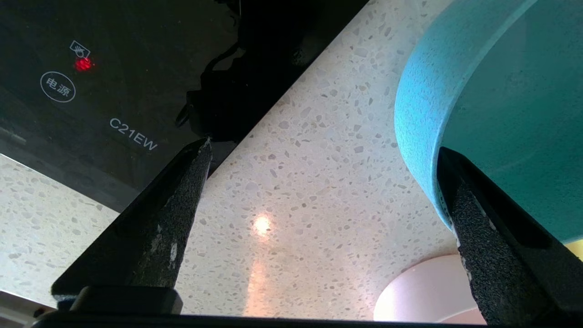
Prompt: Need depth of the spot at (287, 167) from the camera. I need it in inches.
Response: Maybe 6.3 inches.

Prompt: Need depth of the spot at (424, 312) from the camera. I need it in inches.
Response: Maybe 6.7 inches.

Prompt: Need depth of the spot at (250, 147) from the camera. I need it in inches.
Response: Maybe 5.9 inches.

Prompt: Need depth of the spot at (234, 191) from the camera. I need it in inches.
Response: Maybe 6.4 inches.

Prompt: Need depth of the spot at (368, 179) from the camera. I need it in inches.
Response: Maybe 6.7 inches.

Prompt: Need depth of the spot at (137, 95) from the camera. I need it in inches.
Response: Maybe 4.8 inches.

